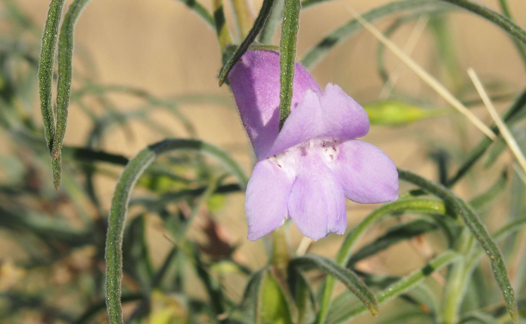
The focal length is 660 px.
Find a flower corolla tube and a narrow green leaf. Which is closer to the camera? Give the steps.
Flower corolla tube: pixel (305, 151), depth ≈ 7.9 cm
Narrow green leaf: pixel (393, 238), depth ≈ 10.3 cm
Depths: 7.9 < 10.3
Closer: flower corolla tube
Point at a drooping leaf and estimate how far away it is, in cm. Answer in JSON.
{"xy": [339, 276], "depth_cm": 8.3}
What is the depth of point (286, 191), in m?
0.074
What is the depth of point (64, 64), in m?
0.075
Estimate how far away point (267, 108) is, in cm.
7.8
